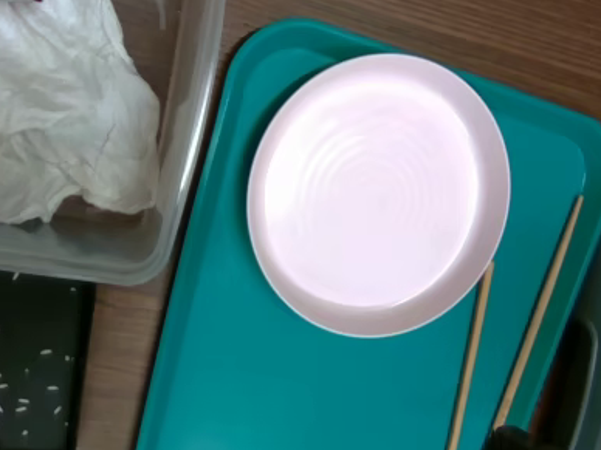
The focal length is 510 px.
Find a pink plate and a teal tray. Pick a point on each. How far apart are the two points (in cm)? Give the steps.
Pink plate: at (378, 190), depth ≈ 34.5 cm
Teal tray: at (296, 427), depth ≈ 37.9 cm
Gap in the image plane ≈ 18.1 cm
Depth gap = 37.9 - 34.5 = 3.4 cm
Distance = sqrt(gap in the image plane^2 + depth gap^2) = sqrt(18.1^2 + 3.4^2) = 18.4 cm
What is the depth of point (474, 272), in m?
0.360
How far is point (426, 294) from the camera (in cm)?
36.6
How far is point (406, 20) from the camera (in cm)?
33.1
